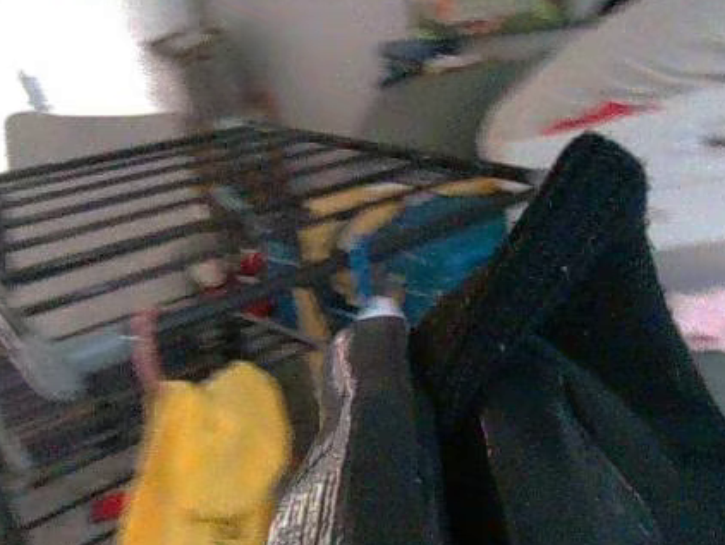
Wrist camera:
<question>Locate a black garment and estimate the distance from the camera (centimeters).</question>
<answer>(586, 463), 6.3 cm</answer>
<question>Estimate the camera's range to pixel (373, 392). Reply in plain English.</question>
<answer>From the lens, pixel (373, 392) is about 7.1 cm away.</answer>
